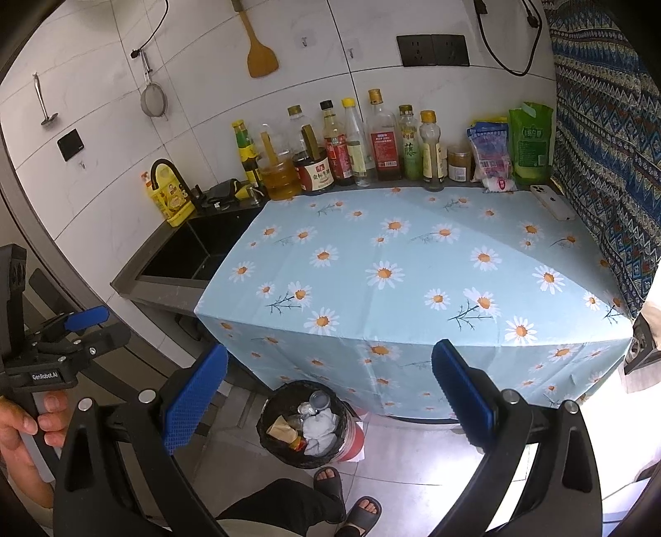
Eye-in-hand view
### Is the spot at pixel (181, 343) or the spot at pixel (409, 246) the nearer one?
The spot at pixel (409, 246).

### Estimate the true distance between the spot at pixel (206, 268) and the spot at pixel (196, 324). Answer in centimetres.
36.6 centimeters.

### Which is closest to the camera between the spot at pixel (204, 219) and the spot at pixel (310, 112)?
The spot at pixel (310, 112).

